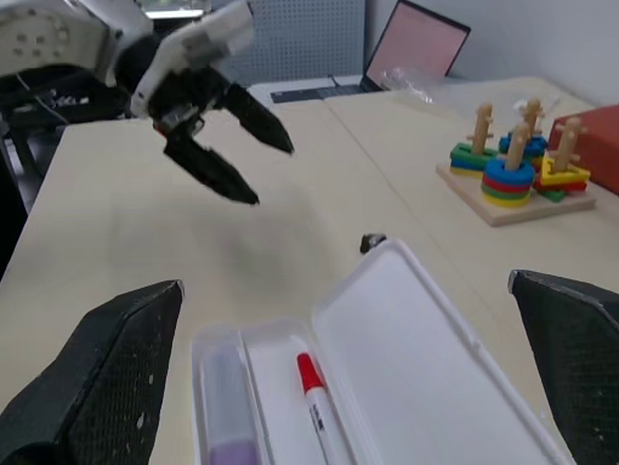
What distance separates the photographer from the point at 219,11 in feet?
0.965

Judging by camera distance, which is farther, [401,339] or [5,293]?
[5,293]

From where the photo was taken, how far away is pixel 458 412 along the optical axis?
0.789ft

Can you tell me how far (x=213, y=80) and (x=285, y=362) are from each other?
0.204 metres

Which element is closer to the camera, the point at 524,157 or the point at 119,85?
the point at 119,85

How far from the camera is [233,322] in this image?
0.372m

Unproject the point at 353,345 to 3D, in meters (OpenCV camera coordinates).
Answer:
(0.029, 0.075, 0.314)

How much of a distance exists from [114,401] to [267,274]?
35.1cm

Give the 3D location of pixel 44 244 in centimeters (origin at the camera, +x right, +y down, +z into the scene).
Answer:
(-25.8, 1.2, 45.5)

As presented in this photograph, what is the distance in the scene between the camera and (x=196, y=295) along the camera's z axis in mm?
396

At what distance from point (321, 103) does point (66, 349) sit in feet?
2.426

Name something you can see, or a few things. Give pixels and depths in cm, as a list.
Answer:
- red marker (328,436): 27.7 cm
- lilac marker (228,436): 28.4 cm

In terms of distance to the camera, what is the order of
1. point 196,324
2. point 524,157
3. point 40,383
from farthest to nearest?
1. point 524,157
2. point 196,324
3. point 40,383

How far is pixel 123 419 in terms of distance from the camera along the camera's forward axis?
0.228ft

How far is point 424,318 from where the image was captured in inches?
11.16

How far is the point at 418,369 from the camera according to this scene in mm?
269

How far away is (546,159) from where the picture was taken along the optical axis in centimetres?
52.5

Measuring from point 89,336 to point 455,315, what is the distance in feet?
0.751
